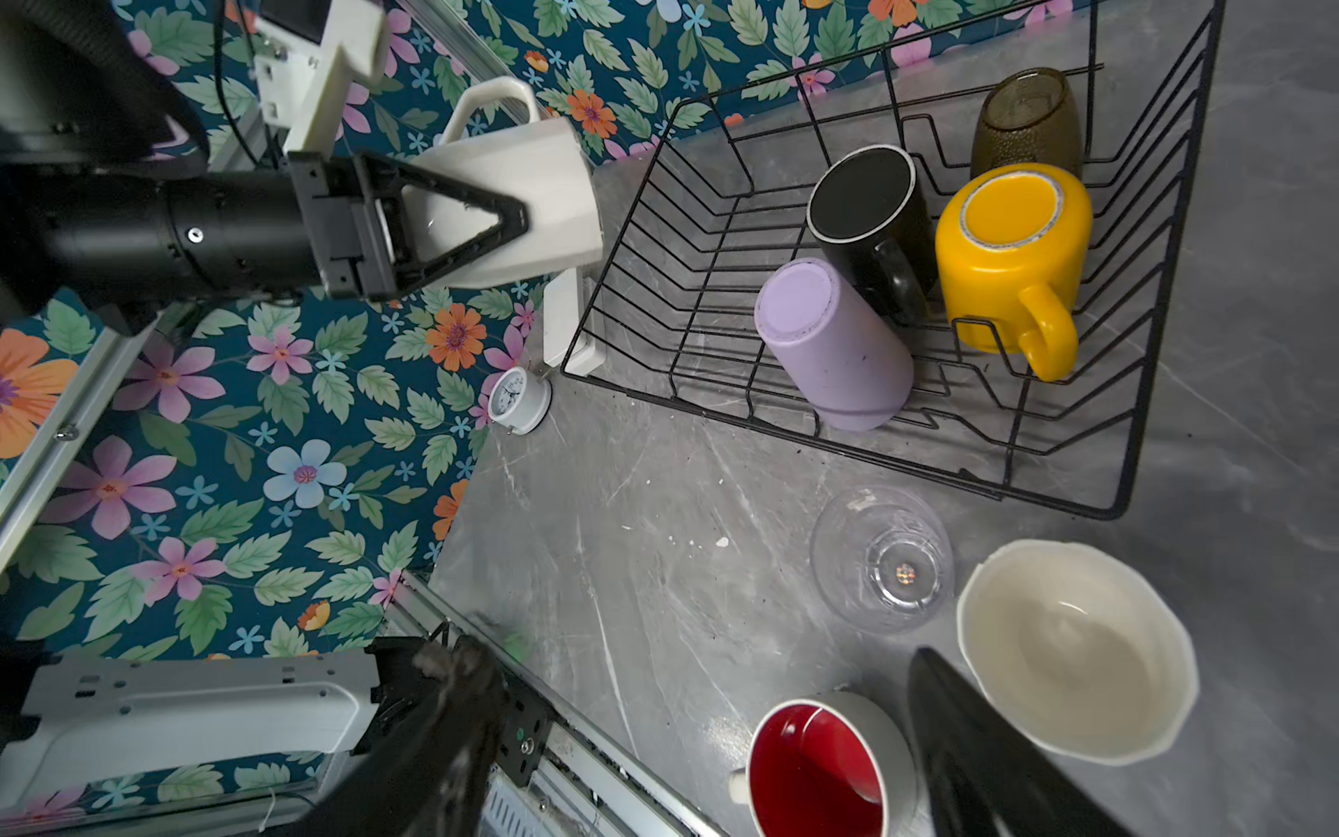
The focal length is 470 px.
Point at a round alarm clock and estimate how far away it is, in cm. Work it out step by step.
Pixel: (523, 393)
Endpoints: (507, 426), (532, 374)
Apparent span = sqrt((532 - 507)^2 + (426 - 374)^2) = 58 px
True span: about 7.7 cm
Distance = focal length * true span / apparent span = 470 * 7.7 / 58 = 62.4 cm
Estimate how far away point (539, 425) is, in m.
0.68
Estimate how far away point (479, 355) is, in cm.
81.7
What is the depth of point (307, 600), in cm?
66.1
